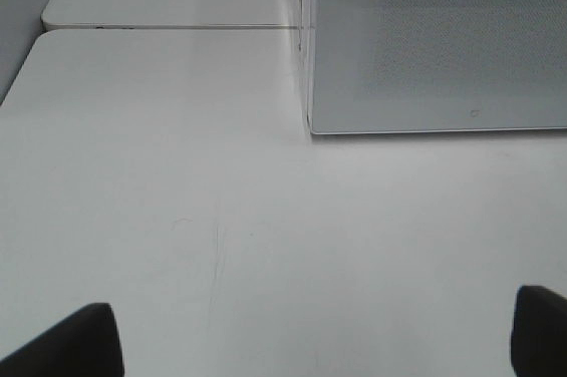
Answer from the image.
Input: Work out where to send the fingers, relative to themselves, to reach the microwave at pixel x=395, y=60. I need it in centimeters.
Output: right 7.6cm, up 3.7cm, forward 37.7cm
